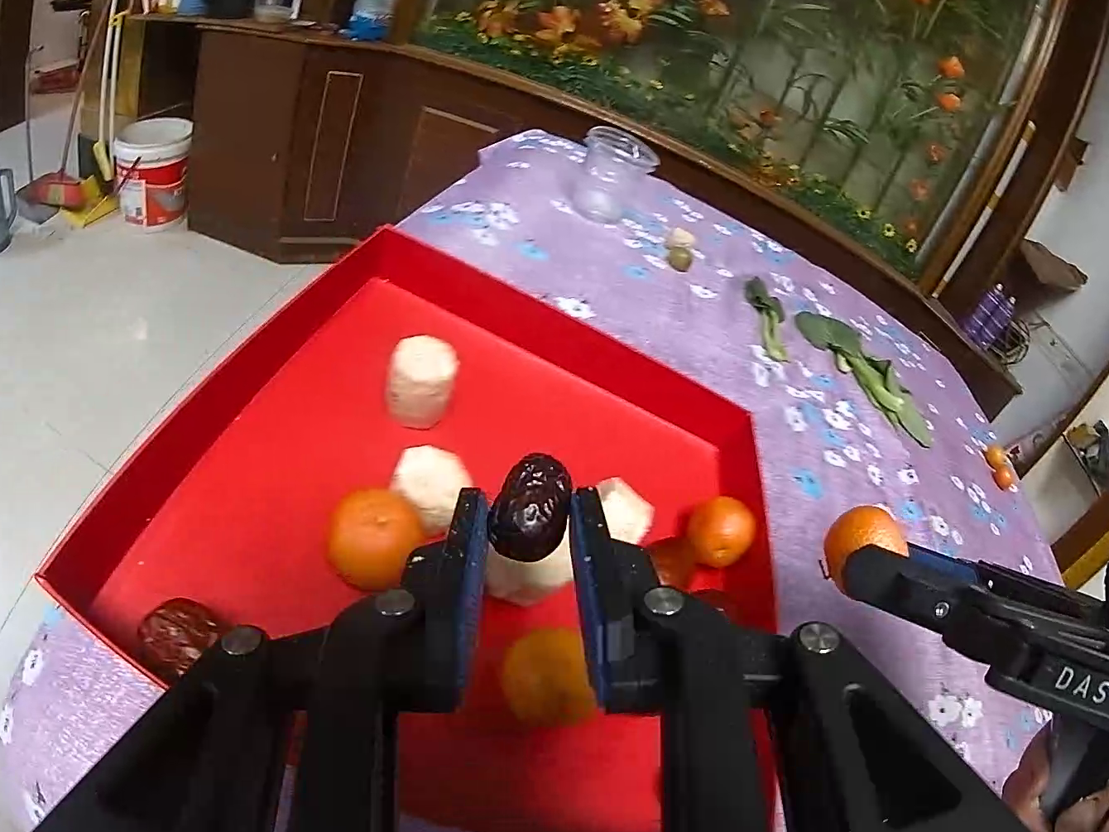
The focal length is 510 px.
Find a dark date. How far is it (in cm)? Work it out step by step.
Pixel: (530, 507)
Edge pixels: (519, 562), (542, 453)
Size in pixels = √((542 - 519)² + (562 - 453)²) = 111 px
True size ≈ 2.8 cm
Distance from the camera = focal length × true size / size in pixels = 510 × 2.8 / 111 = 12.9 cm
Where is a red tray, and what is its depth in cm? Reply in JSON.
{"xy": [400, 261], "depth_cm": 26.7}
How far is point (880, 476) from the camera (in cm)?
34.3
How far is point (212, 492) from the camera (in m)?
0.152
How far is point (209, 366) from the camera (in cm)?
110.2
